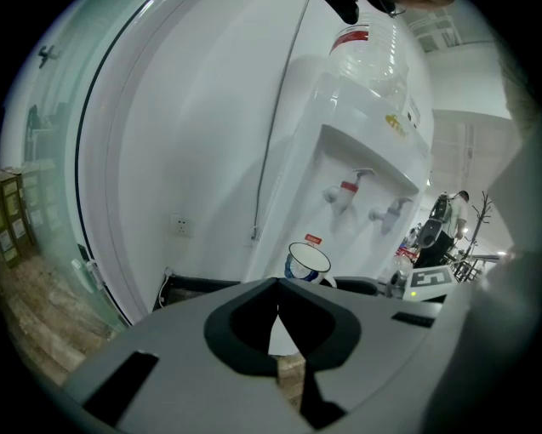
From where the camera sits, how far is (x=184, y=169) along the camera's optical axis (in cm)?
36.2

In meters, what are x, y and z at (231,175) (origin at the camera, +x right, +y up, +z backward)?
(-0.135, 0.140, -0.412)

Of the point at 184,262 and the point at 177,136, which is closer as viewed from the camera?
the point at 177,136

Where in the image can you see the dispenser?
[364, 170]

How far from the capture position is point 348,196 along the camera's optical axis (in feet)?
0.523

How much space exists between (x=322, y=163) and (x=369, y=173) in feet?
0.306

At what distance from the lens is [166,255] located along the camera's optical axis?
1.482ft

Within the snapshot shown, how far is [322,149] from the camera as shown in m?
0.184

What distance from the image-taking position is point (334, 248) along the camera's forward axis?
0.244 m

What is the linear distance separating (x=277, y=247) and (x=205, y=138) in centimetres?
39.1

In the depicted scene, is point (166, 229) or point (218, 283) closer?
point (166, 229)

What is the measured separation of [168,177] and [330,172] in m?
0.474

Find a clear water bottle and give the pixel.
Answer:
(368, 51)

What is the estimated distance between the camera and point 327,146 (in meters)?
0.182

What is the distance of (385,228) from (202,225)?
1.756 ft

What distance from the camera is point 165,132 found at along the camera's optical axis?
29.0cm

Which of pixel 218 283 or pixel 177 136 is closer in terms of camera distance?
pixel 177 136

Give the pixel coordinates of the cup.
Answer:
(306,262)

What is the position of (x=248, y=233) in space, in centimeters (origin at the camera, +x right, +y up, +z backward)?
(-8.9, -6.7, -50.8)

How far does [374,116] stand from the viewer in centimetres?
13.4
